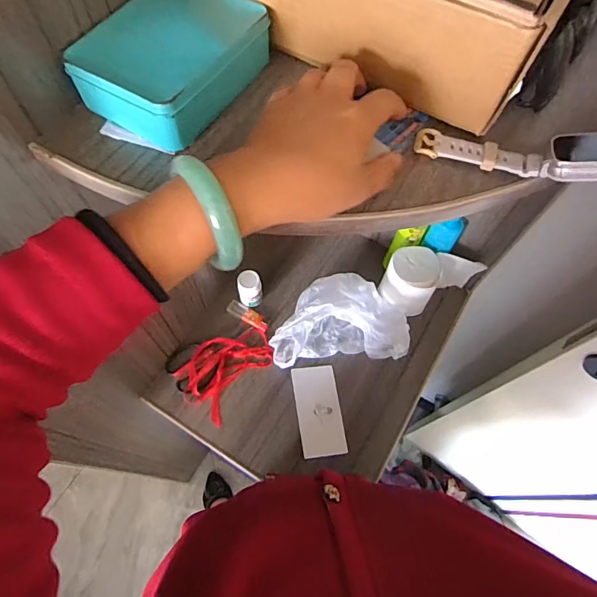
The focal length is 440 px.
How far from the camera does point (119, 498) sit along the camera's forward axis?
1.300 m

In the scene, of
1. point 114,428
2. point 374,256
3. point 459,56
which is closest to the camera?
point 459,56

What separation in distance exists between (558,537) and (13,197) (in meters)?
1.487

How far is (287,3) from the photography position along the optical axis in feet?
1.007

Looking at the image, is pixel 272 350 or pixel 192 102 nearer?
pixel 192 102

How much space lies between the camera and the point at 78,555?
123.7 centimetres

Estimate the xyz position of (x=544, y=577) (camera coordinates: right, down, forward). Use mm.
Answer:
(148, 168, 263)

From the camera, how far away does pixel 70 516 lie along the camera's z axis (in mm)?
1263

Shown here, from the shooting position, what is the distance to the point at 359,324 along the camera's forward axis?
651mm

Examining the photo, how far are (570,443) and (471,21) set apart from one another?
0.974m

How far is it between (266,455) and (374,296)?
30.0cm

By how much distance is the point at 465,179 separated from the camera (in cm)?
30.6

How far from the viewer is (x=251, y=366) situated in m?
0.714

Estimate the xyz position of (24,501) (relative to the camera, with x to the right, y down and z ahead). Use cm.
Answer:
(-12.3, 9.1, 19.6)

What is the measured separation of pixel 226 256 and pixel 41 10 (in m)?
0.198

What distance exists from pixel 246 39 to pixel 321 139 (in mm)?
120

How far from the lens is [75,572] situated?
3.983 feet

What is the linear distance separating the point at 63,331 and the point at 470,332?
3.456 feet

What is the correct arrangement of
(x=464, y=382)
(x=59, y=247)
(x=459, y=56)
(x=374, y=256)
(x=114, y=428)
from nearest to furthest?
(x=59, y=247), (x=459, y=56), (x=114, y=428), (x=374, y=256), (x=464, y=382)

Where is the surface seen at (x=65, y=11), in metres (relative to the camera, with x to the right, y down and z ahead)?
(-0.150, -0.184, 0.279)

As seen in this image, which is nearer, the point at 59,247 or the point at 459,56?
the point at 59,247

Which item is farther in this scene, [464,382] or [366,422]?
[464,382]

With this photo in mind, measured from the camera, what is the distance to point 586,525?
116.5cm
